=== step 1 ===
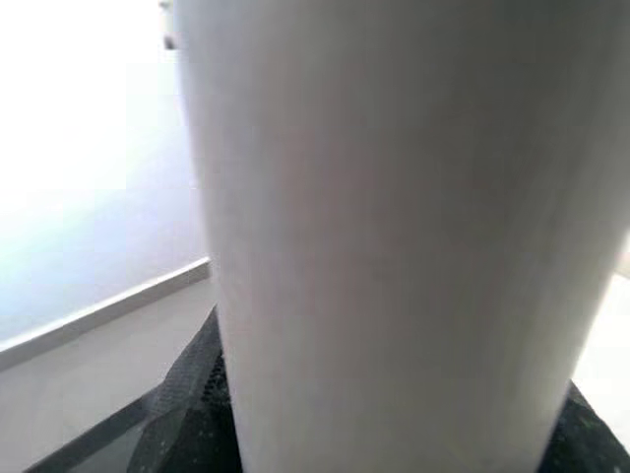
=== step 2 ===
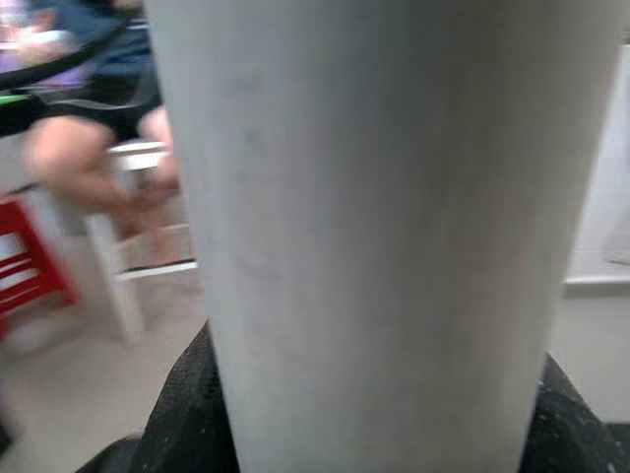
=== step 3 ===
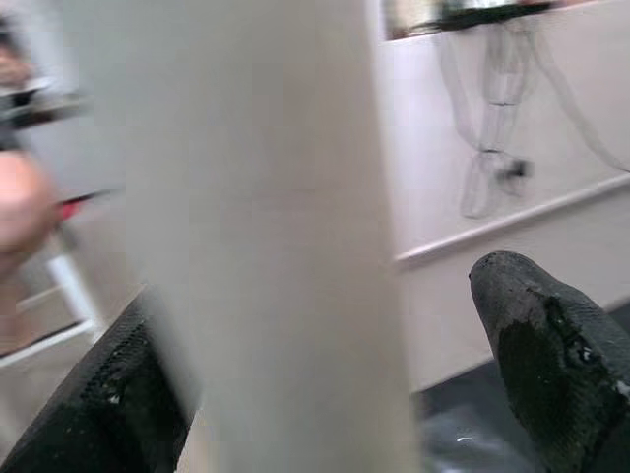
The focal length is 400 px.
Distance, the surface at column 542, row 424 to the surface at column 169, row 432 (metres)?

0.065m

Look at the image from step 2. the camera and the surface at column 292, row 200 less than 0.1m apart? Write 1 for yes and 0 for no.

1

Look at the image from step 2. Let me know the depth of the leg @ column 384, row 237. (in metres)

0.048m

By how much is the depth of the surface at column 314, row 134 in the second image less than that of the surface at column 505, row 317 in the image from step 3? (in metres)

0.038m

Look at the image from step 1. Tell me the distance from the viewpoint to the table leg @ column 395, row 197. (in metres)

0.042m

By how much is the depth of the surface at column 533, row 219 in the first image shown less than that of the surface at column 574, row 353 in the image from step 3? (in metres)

0.020m

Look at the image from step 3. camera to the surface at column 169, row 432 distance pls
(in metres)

0.070m

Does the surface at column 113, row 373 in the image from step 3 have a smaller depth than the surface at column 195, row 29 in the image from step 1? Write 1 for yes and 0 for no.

0

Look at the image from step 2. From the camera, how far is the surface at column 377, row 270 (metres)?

0.049m

